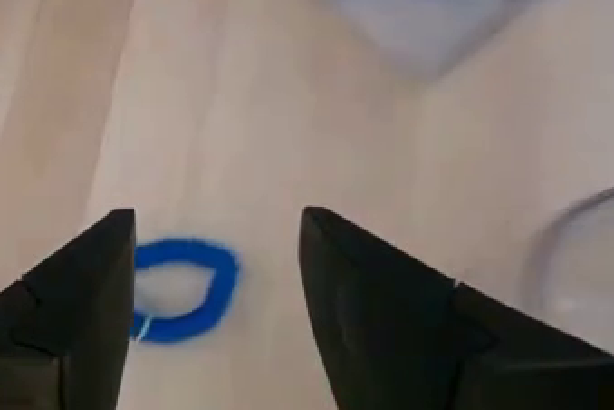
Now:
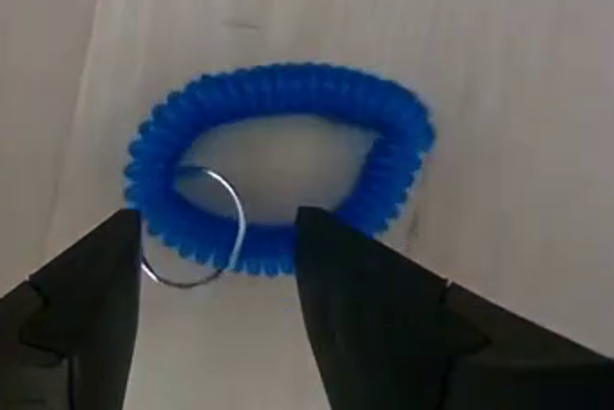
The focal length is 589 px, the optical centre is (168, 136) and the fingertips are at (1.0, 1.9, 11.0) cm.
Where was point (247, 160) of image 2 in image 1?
[158, 287]
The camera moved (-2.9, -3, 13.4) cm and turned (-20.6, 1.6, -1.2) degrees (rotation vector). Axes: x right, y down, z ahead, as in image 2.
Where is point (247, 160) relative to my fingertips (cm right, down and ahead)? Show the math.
In image 1: (158, 287)
Lens distortion: small
With the camera's turn undone = (158, 287) rotated by (20.6, -1.6, 1.2) degrees = (141, 71)
Disparity in x = 141 - 247 = -106 px
Pixels from centre = 141 - 168 = -27 px
Depth = (focal length * move right - pixels from centre * move ahead) / disparity = (589 * (-2.9) - (-27) * 13.4) / (-106) = (-1708.1 - (-361.8)) / (-106) = -1346.3 / (-106) = 12.7 cm
Right of the camera = (x - centre x) * depth / focal length = (247 - 168) * 12.7 / 589 = 1.7 cm
Down from the camera = (y - centre y) * depth / focal length = (160 - 136) * 12.7 / 589 = 0.5 cm
From the fingertips = (right, down, depth) - fingertips = (1.7, 0.5, 12.7) - (1.0, 1.9, 11.0) = (0.7, -1.4, 1.7) cm
Between the fingers? no
